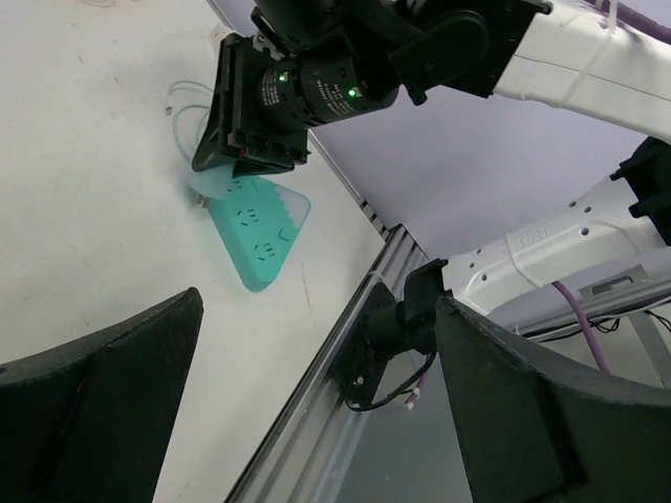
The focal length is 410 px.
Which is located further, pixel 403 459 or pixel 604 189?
pixel 403 459

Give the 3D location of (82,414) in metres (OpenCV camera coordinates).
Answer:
(-0.050, 0.032, 0.080)

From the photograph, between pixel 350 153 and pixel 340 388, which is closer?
pixel 340 388

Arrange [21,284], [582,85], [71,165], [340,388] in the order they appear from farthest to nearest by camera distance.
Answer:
[340,388]
[71,165]
[21,284]
[582,85]

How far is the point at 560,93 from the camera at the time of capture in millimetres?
263

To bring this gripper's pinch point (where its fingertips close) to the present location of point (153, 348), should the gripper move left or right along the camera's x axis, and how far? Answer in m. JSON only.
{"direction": "left", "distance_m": 0.043}

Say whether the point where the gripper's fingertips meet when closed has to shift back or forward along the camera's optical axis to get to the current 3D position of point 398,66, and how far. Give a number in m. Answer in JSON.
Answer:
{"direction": "forward", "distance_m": 0.095}

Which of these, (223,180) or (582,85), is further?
(223,180)

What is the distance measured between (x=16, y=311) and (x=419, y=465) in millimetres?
467

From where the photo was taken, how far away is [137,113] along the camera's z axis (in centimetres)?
43.7

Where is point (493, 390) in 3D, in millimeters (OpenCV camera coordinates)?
(37, 32, 94)

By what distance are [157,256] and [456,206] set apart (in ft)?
1.72

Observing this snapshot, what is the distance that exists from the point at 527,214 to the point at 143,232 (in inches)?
23.35

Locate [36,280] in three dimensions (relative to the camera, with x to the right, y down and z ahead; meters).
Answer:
(-0.220, 0.019, 0.300)

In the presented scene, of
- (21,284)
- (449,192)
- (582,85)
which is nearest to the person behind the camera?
(582,85)

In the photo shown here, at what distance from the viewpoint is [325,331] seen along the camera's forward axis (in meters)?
0.51

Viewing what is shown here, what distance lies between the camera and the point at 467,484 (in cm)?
57.4

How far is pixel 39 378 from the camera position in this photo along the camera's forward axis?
0.235 ft

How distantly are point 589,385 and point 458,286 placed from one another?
15.25 inches

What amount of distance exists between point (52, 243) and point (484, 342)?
0.34 metres

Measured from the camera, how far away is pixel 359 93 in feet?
0.88

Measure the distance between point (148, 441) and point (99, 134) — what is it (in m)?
0.37

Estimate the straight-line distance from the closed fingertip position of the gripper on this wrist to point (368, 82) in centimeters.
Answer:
17.9

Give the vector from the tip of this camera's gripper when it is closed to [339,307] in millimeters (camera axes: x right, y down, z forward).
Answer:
(13, 53, 398)

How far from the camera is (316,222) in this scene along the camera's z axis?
1.936 ft

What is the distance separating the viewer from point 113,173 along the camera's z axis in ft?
1.26

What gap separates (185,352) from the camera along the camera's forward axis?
5.31 inches
